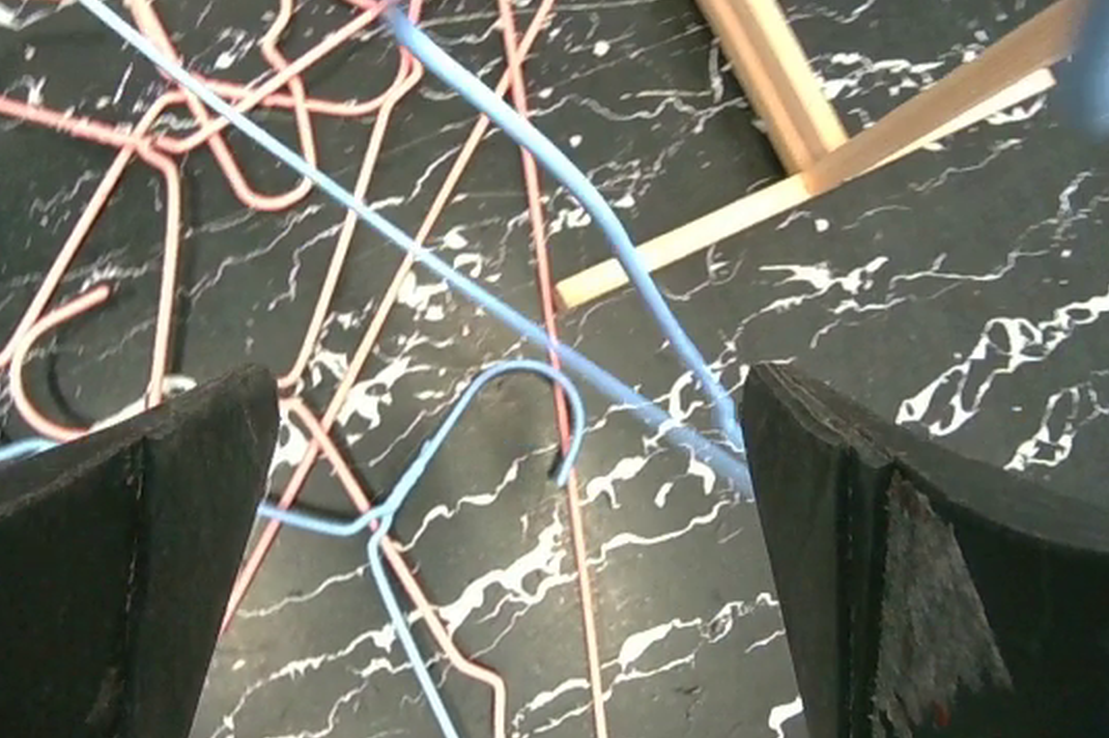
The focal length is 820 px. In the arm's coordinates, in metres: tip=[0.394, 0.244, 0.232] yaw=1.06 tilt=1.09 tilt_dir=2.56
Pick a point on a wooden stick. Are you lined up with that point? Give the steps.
Wooden stick: at (772, 69)
Where the gripper would land if it went straight down: (462, 421)
Gap right in the image ≈ 0.136 m
Gap up in the image ≈ 0.155 m
Image right, in the arm's axes = (cos(yaw), sin(yaw)) = (cos(1.06), sin(1.06)) = (0.489, 0.872)
Image up, in the arm's axes = (-sin(yaw), cos(yaw)) = (-0.872, 0.489)
Move = gap right · image right + gap up · image up = 0.136 · (0.489, 0.872) + 0.155 · (-0.872, 0.489) = (-0.069, 0.194) m
Target = tip + move = (0.394, 0.244) + (-0.069, 0.194) = (0.325, 0.438) m
Distance to move = √((-0.069)² + 0.194²) = 0.206 m
Lined up (within 0.02 m)? 0.206 ≥ 0.02, so no
